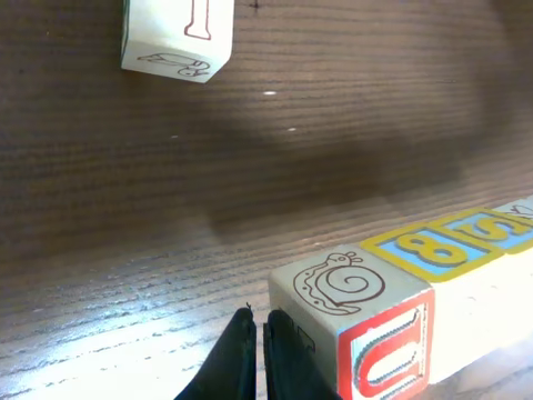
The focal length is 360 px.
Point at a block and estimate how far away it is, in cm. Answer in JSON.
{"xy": [176, 46], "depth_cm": 10.7}
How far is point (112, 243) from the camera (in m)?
0.125
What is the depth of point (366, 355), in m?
0.078
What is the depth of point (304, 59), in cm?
15.6
